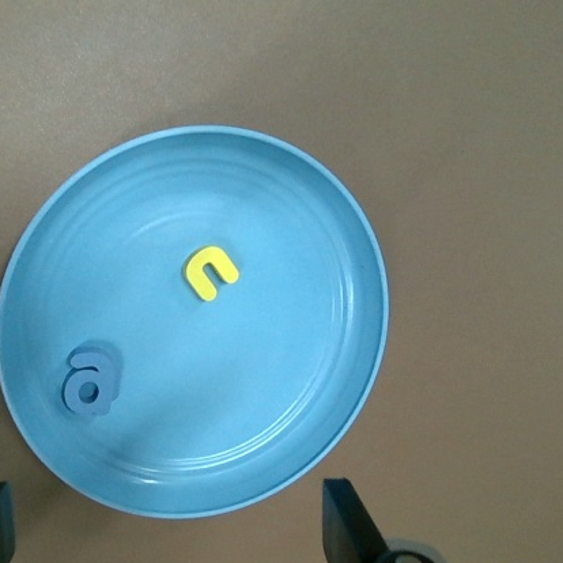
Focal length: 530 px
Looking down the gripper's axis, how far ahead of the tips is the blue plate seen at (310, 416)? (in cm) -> Around 12.9 cm.
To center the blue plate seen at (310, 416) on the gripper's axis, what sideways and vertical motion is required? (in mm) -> Right: 72 mm / down: 23 mm.
